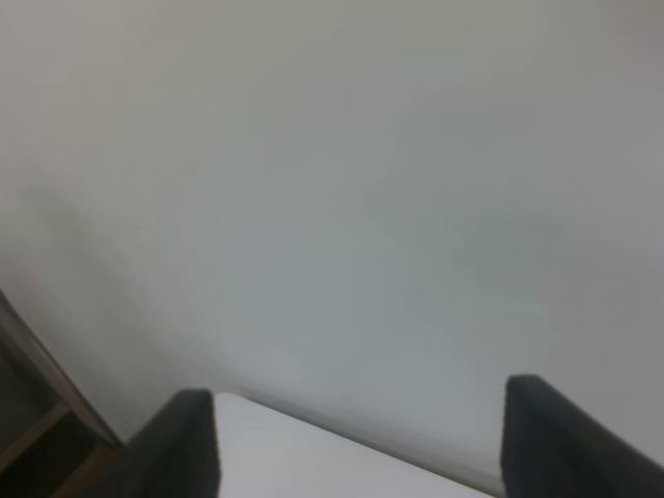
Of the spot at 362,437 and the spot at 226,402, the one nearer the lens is the spot at 362,437.
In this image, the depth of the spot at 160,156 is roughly 69.8 cm.
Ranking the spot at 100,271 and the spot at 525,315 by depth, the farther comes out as the spot at 100,271.
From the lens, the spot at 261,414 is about 99.5 cm away.
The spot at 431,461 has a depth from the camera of 81.2 cm.
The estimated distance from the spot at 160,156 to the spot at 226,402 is 50.3 cm.
